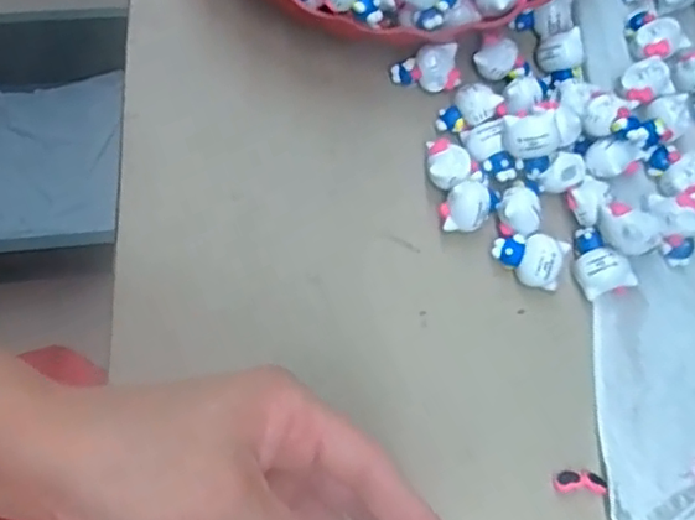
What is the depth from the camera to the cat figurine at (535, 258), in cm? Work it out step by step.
Edges: (493, 244), (562, 270)
Real size across the line of sight ≈ 3.7 cm
Size in pixels = √((562 - 493)² + (270 - 244)²) = 74 px
Focal length ≈ 720 px
Distance = focal length × real size / size in pixels = 720 × 3.7 / 74 = 36.0 cm
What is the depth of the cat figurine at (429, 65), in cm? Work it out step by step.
Edges: (389, 71), (459, 71)
Real size across the line of sight ≈ 3.8 cm
Size in pixels = 459 - 389 = 70 px
Distance = focal length × real size / size in pixels = 720 × 3.8 / 70 = 39.1 cm
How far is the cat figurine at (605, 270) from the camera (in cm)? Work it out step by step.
Edges: (584, 228), (611, 293)
Real size across the line of sight ≈ 3.5 cm
Size in pixels = √((611 - 584)² + (293 - 228)²) = 70 px
Distance = focal length × real size / size in pixels = 720 × 3.5 / 70 = 36.0 cm
